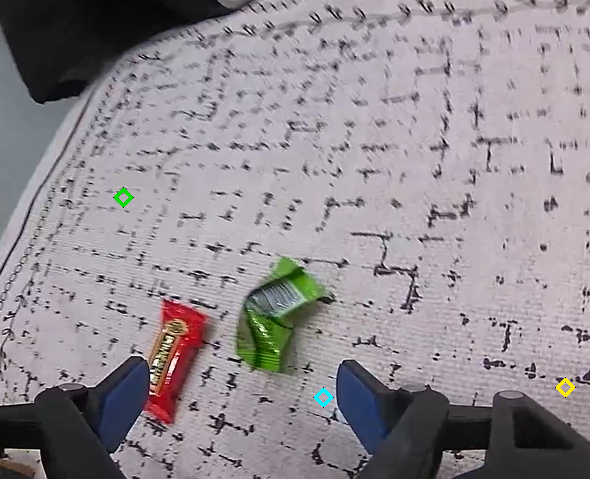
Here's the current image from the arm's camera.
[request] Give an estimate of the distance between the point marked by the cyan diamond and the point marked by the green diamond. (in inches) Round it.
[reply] 9 inches
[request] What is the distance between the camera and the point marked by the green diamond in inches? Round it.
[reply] 14 inches
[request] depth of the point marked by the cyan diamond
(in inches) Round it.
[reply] 8 inches
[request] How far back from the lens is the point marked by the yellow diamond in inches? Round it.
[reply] 6 inches
